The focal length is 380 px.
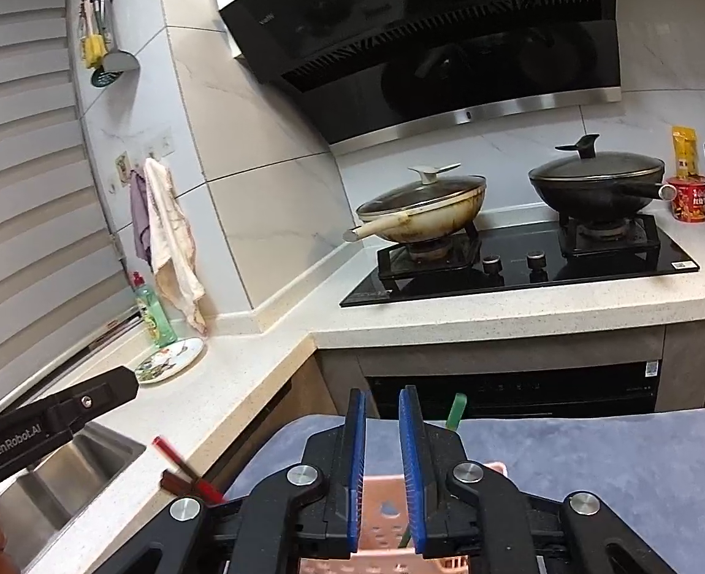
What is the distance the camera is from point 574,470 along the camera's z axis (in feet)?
1.092

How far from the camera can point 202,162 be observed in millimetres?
741

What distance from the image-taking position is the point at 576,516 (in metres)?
0.056

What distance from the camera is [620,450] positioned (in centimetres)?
32.5

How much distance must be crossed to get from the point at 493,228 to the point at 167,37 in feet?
3.298

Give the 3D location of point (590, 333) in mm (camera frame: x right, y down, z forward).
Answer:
(392, 73, 536)

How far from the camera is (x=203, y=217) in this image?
788mm

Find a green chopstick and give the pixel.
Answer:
(457, 414)

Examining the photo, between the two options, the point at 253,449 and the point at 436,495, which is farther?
the point at 253,449

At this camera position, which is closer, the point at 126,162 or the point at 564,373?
the point at 564,373

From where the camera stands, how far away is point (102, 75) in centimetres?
65.9

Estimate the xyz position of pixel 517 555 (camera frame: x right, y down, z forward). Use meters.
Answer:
(0.028, 0.046, 0.049)

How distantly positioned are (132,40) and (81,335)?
0.787 meters

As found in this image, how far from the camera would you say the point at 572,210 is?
679mm

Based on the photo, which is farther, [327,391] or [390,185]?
[390,185]

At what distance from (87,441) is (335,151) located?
3.520 feet

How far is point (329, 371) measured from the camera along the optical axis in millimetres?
808

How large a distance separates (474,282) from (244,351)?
0.496 meters
